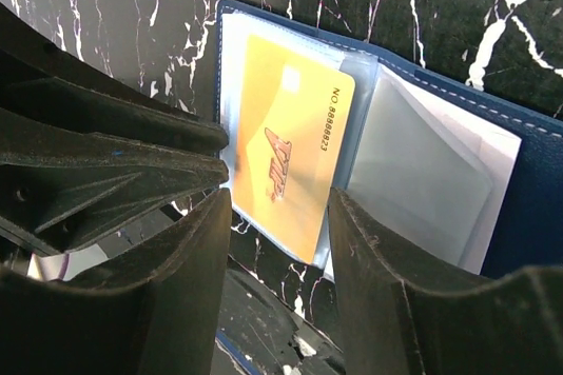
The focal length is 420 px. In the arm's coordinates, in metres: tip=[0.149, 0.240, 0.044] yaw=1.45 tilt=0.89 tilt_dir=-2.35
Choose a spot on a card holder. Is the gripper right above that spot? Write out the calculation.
Card holder: pixel (560, 208)
Spot straight below the gripper: (313, 182)
Gap right in the picture ≈ 0.079 m
Gap up in the picture ≈ 0.015 m, ignoring height (the point only appears below the landing spot because of the viewpoint)
Picture right, in the arm's axes = (cos(yaw), sin(yaw)) = (cos(1.45), sin(1.45)) = (0.121, 0.993)
Picture up, in the arm's axes = (-sin(yaw), cos(yaw)) = (-0.993, 0.121)
Move = gap right × picture right + gap up × picture up = 0.079 × (0.121, 0.993) + 0.015 × (-0.993, 0.121) = (-0.005, 0.080) m
New position = tip + move = (0.149, 0.240) + (-0.005, 0.080) = (0.144, 0.320) m
Length of the move = √((-0.005)² + 0.080²) = 0.080 m
Lined up (within 0.02 m)? 0.080 ≥ 0.02, so no
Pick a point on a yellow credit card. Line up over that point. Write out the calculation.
Yellow credit card: pixel (295, 105)
Spot straight below the gripper: (313, 182)
Gap right in the picture ≈ -0.009 m
Gap up in the picture ≈ 0.029 m
Picture right, in the arm's axes = (cos(yaw), sin(yaw)) = (cos(1.45), sin(1.45)) = (0.121, 0.993)
Picture up, in the arm's axes = (-sin(yaw), cos(yaw)) = (-0.993, 0.121)
Move = gap right × picture right + gap up × picture up = -0.009 × (0.121, 0.993) + 0.029 × (-0.993, 0.121) = (-0.030, -0.005) m
New position = tip + move = (0.149, 0.240) + (-0.030, -0.005) = (0.119, 0.235) m
Length of the move = √((-0.030)² + (-0.005)²) = 0.030 m
Already lined up (within 0.02 m)? 0.030 ≥ 0.02, so no
